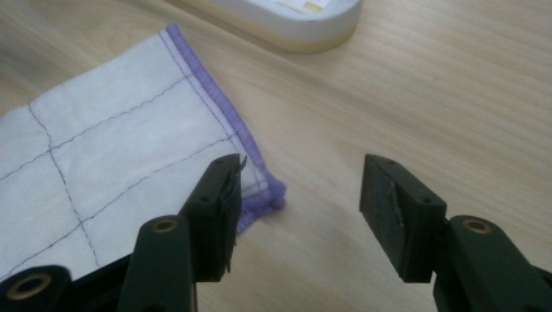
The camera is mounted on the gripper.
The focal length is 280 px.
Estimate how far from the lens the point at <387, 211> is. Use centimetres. I'd estimate 8.3 cm.
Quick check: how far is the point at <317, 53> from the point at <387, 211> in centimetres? approx 12.0 cm
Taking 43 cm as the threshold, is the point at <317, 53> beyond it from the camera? No.
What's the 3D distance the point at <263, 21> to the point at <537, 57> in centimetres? It's about 15.9 cm.
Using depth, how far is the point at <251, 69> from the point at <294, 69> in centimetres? About 2.6 cm, straight-line.
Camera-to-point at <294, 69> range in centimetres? Roughly 17.0 cm.
